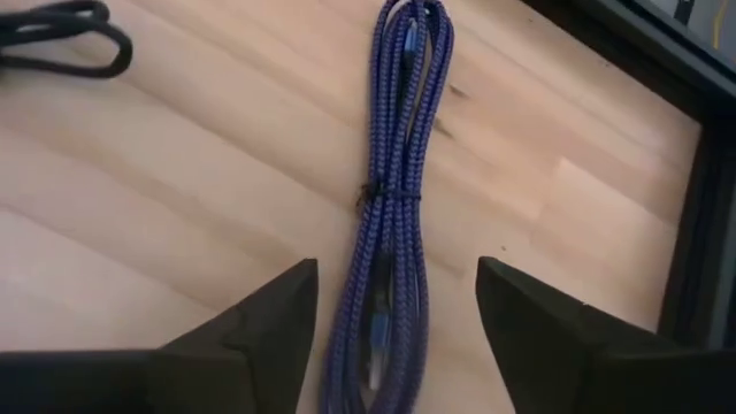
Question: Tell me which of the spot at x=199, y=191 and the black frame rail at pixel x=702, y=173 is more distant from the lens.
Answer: It would be the black frame rail at pixel x=702, y=173.

